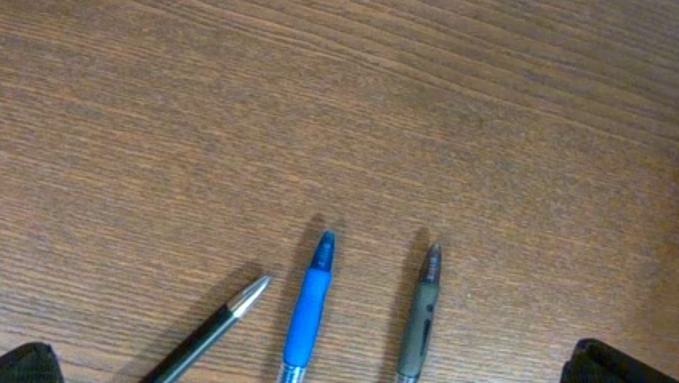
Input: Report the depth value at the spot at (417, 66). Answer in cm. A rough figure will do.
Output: I'd say 23 centimeters.
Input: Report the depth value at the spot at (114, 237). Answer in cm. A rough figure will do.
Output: I'd say 21 centimeters.
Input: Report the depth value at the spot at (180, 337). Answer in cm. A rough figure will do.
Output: I'd say 22 centimeters.
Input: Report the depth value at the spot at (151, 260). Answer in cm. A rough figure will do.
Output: I'd say 21 centimeters.
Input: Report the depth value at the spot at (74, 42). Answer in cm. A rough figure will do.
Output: I'd say 21 centimeters.
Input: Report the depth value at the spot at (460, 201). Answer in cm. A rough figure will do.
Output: I'd say 24 centimeters.
